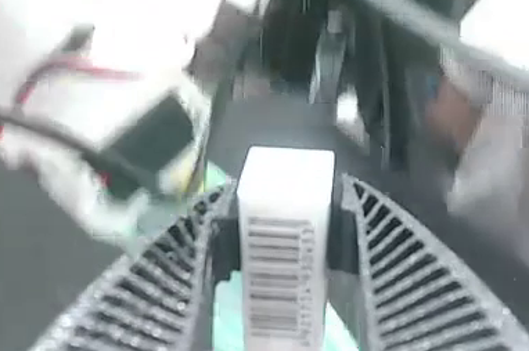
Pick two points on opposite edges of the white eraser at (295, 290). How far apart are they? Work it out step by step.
Real span ≈ 1.7 cm
Endpoints: (243, 287), (326, 292)
Span in the image = sqrt((326 - 243)^2 + (292 - 287)^2) = 83 px
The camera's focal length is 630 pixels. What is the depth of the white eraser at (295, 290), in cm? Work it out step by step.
Depth = focal length * real span / span in the image = 630 * 1.7 / 83 = 12.9 cm
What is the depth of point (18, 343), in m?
0.396
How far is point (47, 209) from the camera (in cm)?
51.8
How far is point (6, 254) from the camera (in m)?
0.463
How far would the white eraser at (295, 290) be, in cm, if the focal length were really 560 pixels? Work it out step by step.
Depth = focal length * real span / span in the image = 560 * 1.7 / 83 = 11.5 cm
